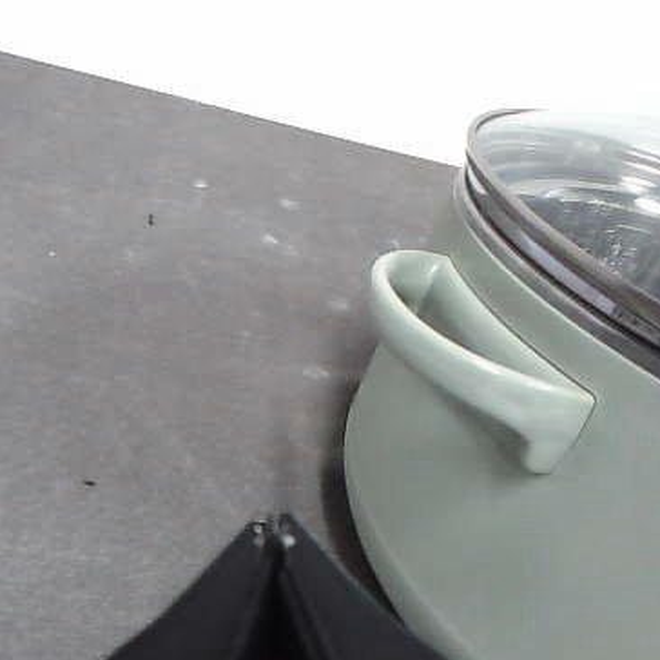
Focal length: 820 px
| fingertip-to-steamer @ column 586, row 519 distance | 0.102 m |
